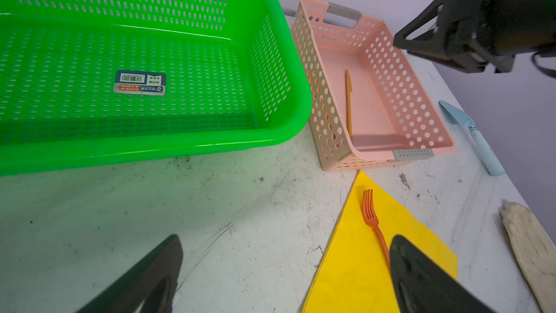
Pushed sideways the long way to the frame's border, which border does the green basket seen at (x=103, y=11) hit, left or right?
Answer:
Right.
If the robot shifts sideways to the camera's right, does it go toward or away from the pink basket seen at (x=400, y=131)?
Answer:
Toward.
